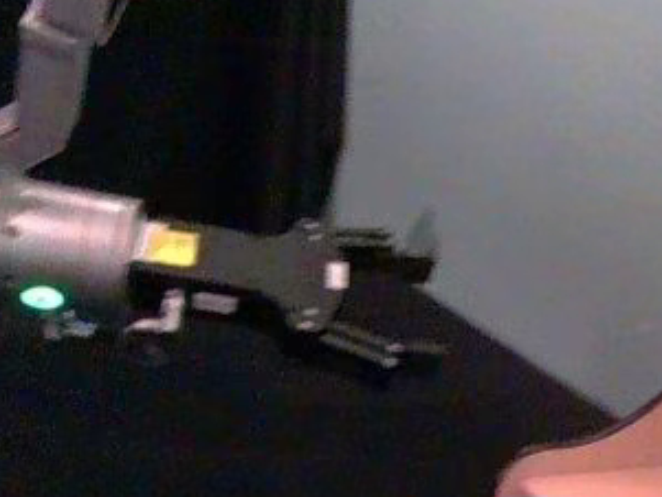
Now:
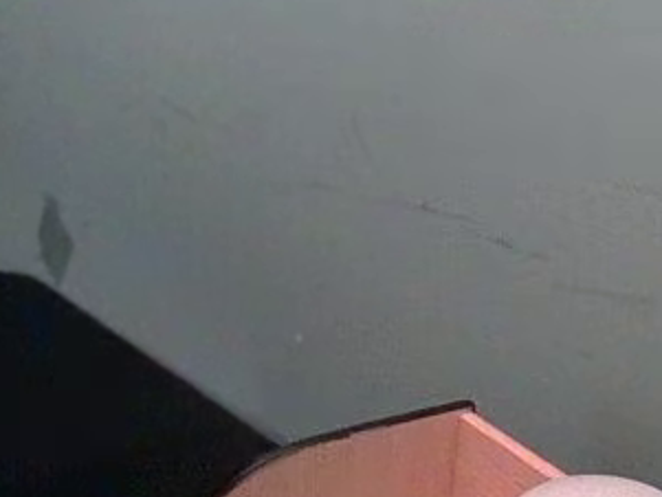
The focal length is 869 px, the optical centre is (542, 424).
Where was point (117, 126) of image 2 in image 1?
[510, 156]
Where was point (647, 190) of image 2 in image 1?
out of view
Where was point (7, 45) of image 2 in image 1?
[421, 91]
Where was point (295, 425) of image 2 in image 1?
[626, 393]
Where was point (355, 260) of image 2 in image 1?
out of view
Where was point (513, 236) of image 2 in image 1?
out of view
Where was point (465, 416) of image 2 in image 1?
out of view
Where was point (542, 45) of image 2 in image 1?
out of view
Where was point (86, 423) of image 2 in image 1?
[463, 373]
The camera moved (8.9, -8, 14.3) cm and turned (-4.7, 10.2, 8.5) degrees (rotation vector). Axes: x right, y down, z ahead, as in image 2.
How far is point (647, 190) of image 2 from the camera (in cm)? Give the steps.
Match in image 1: out of view, so can't triangulate
Depth by eye ≈ 32.9 cm
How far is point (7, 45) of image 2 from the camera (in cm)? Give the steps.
Match in image 1: (421, 91)
Lens distortion: too large to triangulate
Depth by eye ≈ 67.0 cm
